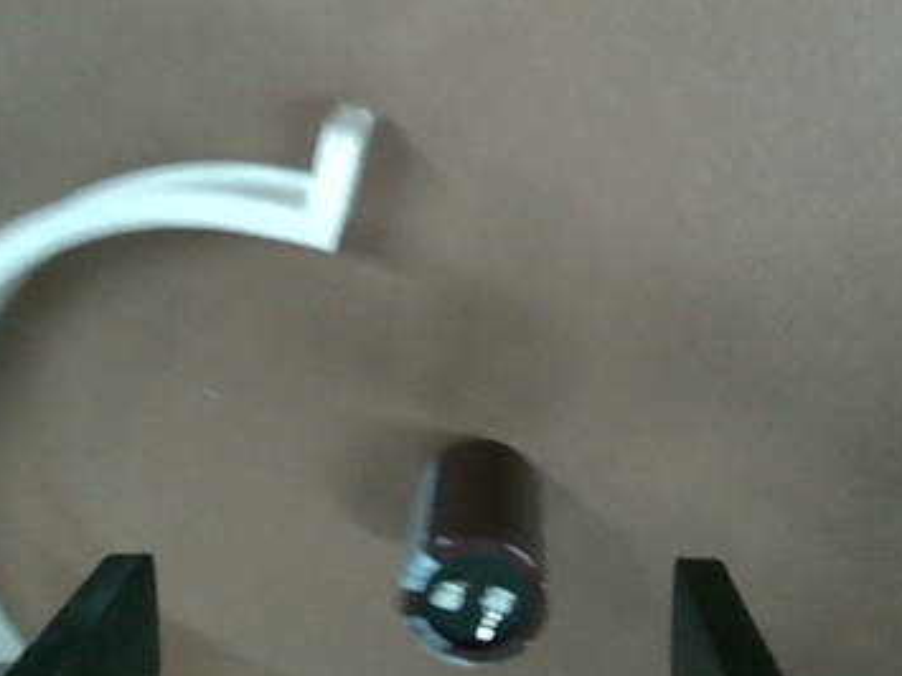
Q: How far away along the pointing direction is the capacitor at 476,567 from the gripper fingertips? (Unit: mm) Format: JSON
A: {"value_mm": 19}
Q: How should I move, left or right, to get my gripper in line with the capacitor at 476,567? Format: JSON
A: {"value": "right"}
